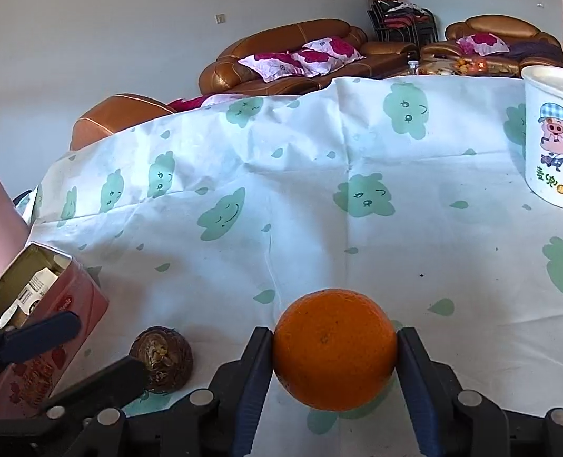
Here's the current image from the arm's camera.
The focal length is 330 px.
### Order pixel (408, 426) and pixel (470, 235) by distance to the camera: which is closest? Tell me briefly.
Between pixel (408, 426) and pixel (470, 235), the lens is nearest to pixel (408, 426).

### Find which of pixel (503, 20) and pixel (64, 183) lies farther from the camera. Tell me briefly.
As for pixel (503, 20) and pixel (64, 183), the farther away is pixel (503, 20).

### Tell me: pixel (453, 144) or pixel (463, 269), which is nearer the camera? Tell me briefly.
Comparing pixel (453, 144) and pixel (463, 269), the smaller distance from the camera belongs to pixel (463, 269).

### I'm wondering how far pixel (470, 235) is from pixel (408, 426). Tell me briefly.
Pixel (470, 235) lies at a distance from pixel (408, 426) of about 129 millimeters.

### distance pixel (463, 269) and pixel (503, 20)
Tell me briefly.
As the crow flies, pixel (463, 269) to pixel (503, 20) is 3873 millimeters.

